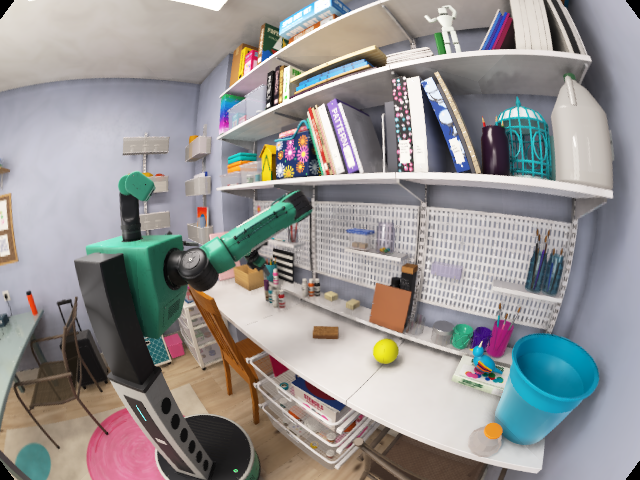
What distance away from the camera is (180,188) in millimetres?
1942

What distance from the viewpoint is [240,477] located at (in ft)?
2.14

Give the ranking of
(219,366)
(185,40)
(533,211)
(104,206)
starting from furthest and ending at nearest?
(219,366), (104,206), (185,40), (533,211)

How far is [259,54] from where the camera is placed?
1.02m

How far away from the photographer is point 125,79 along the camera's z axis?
1252 millimetres

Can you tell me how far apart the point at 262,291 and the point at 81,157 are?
197.0 centimetres

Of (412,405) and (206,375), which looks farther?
(206,375)

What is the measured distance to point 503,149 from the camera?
43.7 cm

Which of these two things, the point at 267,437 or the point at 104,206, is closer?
the point at 267,437

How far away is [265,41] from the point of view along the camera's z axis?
3.265ft

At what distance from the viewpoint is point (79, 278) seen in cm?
39.9

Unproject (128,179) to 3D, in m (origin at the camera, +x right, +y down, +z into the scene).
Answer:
(-0.558, -0.176, 0.506)

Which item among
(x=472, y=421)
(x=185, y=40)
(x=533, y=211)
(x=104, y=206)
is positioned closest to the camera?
(x=472, y=421)

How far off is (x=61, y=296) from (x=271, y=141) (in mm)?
2309

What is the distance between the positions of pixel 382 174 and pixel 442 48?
1.640ft

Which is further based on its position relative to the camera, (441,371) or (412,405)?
(441,371)

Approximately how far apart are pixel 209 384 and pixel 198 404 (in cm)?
25.2

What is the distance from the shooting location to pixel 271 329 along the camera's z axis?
39.63 inches

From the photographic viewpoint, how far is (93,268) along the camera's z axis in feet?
1.30

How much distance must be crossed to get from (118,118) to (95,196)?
2.364 ft

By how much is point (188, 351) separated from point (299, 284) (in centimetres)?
158.8

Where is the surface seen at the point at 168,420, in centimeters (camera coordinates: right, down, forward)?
(-52.8, 62.9, 51.9)

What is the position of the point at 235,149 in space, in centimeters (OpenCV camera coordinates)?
(-65.5, -70.1, 164.2)
